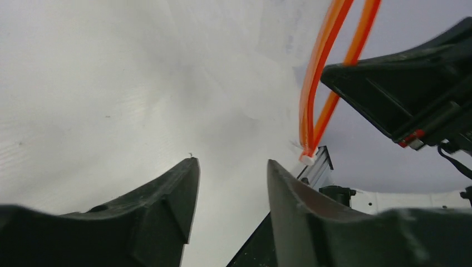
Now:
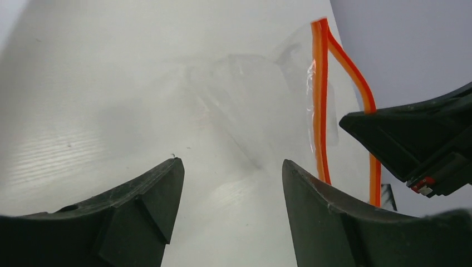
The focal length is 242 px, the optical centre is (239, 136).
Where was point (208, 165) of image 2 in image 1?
[135, 136]
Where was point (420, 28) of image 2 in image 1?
out of view
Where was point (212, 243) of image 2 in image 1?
hidden
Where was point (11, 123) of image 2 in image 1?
out of view
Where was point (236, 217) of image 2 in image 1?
hidden
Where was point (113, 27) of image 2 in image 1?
out of view
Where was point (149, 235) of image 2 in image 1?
on the gripper
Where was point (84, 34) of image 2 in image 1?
out of view
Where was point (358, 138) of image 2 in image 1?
moved
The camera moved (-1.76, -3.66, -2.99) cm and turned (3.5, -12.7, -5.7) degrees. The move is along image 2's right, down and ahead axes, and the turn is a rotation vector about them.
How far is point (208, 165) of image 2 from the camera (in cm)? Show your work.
Same point in image 1: (135, 136)
Lens distortion: small
Without the rotation = (135, 136) rotated by (-3.5, 12.7, 5.7) degrees = (194, 143)
Parallax in y = 143 − 165 = -22 px
Pixels from centre = 143 − 136 = 7 px
Depth = (focal length × move down − pixels from centre × move ahead) / parallax = (242 × (-3.66) − 7 × (-2.99)) / (-22) = (-885.72 − (-20.93)) / (-22) = -864.79 / (-22) = 39.3 cm
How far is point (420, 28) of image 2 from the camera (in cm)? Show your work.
Same point in image 1: out of view, so can't triangulate
Depth ≈ 60.5 cm
